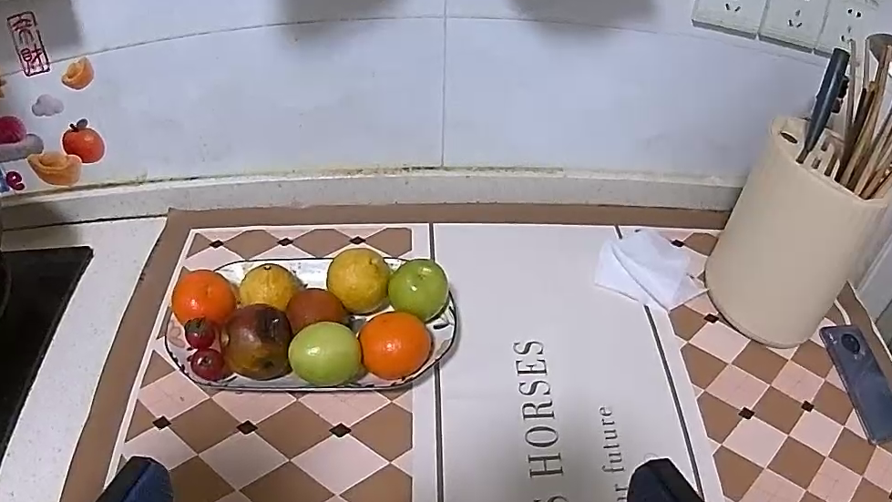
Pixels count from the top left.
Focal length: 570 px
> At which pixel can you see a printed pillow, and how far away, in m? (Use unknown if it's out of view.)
unknown
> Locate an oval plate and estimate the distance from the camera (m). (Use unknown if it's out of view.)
(448, 339), 0.510 m
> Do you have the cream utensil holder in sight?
yes
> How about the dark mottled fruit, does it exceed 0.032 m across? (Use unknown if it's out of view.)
yes
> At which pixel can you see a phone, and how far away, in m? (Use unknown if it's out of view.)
(863, 381), 0.467 m
